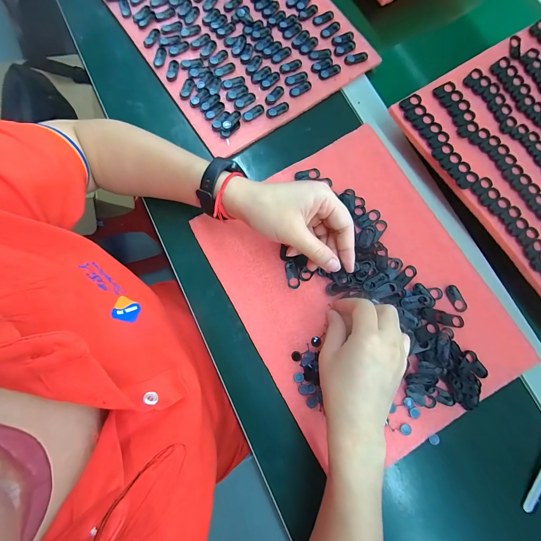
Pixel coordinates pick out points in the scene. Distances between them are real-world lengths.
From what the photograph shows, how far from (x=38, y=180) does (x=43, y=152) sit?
29 millimetres

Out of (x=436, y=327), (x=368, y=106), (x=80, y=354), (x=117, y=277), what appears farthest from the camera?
(x=368, y=106)

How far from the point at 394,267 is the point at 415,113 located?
185 millimetres

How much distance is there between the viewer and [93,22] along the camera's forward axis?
390 mm

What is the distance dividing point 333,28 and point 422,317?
15.98 inches

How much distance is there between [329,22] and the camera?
1.239 feet

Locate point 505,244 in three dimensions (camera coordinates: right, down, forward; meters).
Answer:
(0.257, -0.028, 0.294)

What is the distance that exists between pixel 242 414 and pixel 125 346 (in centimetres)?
15.2

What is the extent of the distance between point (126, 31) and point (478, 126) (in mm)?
488

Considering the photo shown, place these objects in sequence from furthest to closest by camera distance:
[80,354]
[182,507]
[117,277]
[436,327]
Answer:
[436,327] > [117,277] > [182,507] > [80,354]

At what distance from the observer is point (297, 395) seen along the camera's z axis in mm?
289

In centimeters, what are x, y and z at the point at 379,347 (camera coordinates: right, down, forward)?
(9.1, 6.4, 22.5)

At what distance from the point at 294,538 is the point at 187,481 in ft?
0.447

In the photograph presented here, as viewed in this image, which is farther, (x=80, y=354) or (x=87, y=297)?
(x=87, y=297)

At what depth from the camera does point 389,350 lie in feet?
0.746

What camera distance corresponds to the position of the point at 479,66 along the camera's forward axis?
0.336 m

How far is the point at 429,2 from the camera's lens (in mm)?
458

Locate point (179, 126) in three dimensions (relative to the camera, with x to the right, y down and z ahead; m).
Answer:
(-0.120, -0.189, 0.354)

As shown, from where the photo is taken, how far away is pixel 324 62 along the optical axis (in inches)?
14.41

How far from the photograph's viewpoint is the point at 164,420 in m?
0.220

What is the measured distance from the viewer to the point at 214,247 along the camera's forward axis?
32.1 centimetres

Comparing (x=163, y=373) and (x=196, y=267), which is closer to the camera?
(x=163, y=373)

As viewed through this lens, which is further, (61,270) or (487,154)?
(487,154)
